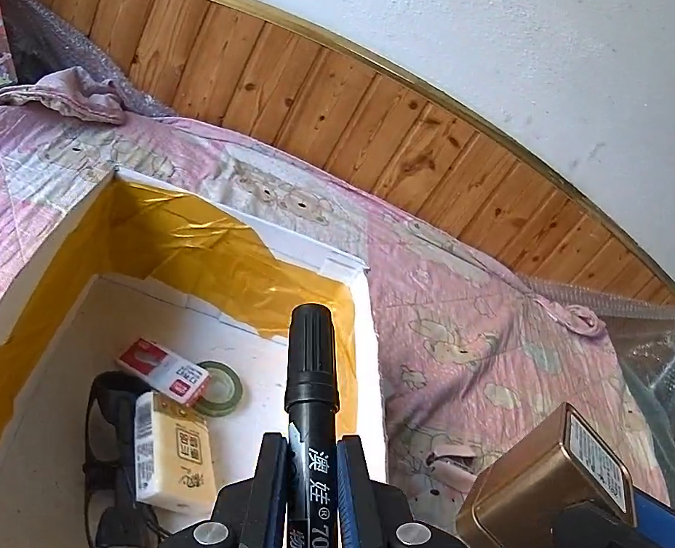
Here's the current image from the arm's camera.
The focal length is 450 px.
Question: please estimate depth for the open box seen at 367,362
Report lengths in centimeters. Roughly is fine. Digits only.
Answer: 29

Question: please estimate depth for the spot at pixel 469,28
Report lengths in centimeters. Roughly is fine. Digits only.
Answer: 59

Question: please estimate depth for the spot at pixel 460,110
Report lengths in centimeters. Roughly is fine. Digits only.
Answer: 67

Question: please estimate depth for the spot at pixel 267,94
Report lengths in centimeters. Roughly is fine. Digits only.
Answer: 66

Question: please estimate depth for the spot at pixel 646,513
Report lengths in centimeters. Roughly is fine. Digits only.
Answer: 13

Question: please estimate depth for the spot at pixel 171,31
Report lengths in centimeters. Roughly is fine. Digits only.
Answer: 59

